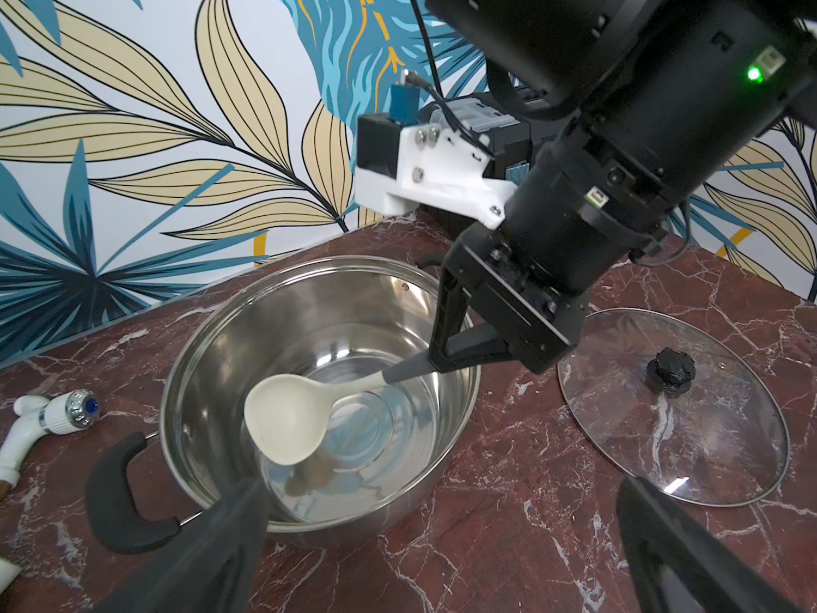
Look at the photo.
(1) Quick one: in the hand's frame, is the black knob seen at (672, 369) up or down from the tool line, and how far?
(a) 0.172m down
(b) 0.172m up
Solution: (a) 0.172m down
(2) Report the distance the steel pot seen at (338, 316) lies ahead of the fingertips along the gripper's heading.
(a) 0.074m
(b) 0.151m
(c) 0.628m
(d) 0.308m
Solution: (d) 0.308m
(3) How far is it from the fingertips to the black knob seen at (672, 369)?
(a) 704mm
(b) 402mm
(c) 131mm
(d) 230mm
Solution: (b) 402mm
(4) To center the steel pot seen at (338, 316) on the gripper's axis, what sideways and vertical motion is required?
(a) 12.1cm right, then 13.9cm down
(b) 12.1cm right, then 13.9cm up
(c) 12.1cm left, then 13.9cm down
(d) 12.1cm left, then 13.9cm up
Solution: (c) 12.1cm left, then 13.9cm down
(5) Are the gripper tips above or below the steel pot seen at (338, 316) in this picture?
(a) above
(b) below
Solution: (b) below
